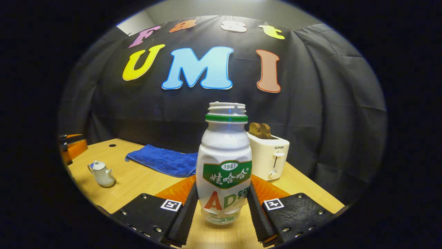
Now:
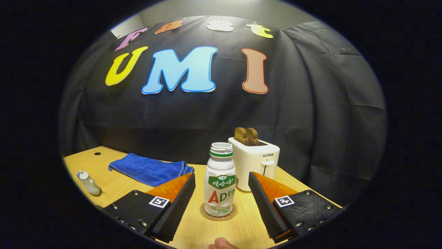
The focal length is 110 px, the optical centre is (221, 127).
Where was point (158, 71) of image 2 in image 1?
[177, 68]
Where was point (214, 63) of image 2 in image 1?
[231, 63]
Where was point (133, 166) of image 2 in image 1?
[152, 156]
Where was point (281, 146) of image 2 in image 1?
[291, 141]
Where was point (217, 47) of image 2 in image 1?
[232, 48]
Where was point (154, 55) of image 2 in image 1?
[172, 53]
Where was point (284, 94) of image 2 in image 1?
[295, 94]
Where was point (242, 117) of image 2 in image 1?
[256, 114]
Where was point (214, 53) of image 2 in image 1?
[230, 53]
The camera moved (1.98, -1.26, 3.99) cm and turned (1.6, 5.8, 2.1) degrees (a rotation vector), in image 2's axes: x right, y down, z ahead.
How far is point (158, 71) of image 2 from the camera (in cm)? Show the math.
Match in image 1: (177, 68)
Lens distortion: too large to triangulate
Estimated depth ~ 38.9 cm
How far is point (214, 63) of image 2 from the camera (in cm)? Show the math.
Match in image 1: (231, 63)
Lens distortion: too large to triangulate
Estimated depth ~ 42.9 cm
